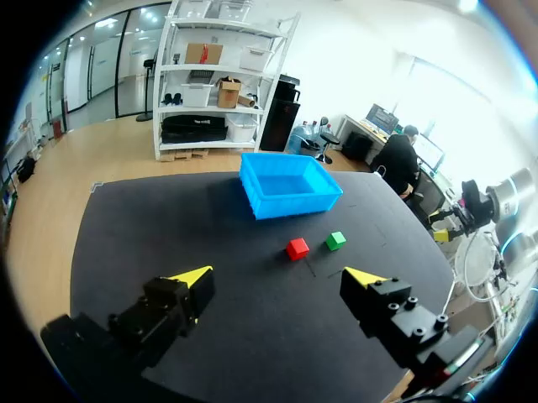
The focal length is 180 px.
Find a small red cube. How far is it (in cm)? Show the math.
Location: (298, 249)
Opposite edges: (287, 253), (306, 244)
Size in pixels = sqrt((306 - 287)^2 + (253 - 244)^2) = 21 px
Physical size: about 4.0 cm
Depth = focal length * physical size / size in pixels = 180 * 4.0 / 21 = 34.3 cm
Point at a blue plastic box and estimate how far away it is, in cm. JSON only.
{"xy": [282, 184], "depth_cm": 49.1}
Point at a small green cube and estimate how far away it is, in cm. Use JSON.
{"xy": [334, 241], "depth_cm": 36.4}
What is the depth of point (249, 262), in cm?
30.0
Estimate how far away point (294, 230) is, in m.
0.386
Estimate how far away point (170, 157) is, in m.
1.474
